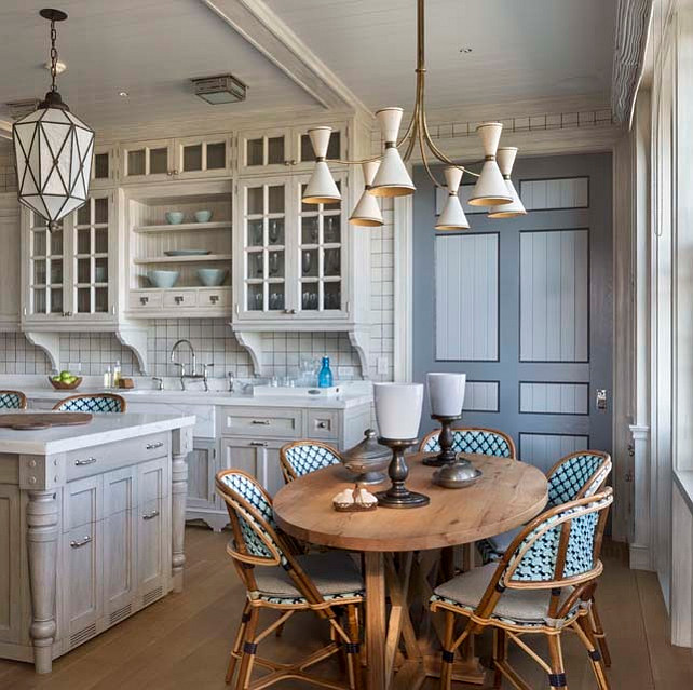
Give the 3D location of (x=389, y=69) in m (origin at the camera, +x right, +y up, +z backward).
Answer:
(0.25, 1.59, -4.30)

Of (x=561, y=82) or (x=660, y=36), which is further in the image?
(x=561, y=82)

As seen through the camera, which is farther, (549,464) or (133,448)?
(549,464)

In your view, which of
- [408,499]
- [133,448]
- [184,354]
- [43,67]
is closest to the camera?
[408,499]

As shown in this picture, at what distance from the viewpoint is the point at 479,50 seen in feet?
13.1

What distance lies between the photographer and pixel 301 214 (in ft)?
16.5

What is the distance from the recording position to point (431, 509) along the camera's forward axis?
248 centimetres

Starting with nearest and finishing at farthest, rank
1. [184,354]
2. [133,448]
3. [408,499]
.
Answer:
[408,499], [133,448], [184,354]

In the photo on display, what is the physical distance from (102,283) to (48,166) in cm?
243

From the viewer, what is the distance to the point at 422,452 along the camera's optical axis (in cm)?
374

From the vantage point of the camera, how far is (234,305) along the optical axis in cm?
515

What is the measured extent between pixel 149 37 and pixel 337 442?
2553 millimetres

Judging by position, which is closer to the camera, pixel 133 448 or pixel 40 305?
pixel 133 448

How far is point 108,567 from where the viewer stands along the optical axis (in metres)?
3.26

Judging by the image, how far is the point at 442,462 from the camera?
3283mm

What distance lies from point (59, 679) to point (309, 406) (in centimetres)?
229

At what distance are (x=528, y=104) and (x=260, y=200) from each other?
189cm

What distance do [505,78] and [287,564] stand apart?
10.7ft

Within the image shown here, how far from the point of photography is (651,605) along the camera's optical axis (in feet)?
11.8

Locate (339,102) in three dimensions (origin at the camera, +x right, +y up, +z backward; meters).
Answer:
(-0.04, 1.55, -4.73)

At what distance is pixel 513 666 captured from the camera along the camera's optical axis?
2.95 m

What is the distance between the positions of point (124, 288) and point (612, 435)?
140 inches

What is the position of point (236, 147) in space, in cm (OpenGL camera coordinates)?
(-76, 137, -515)
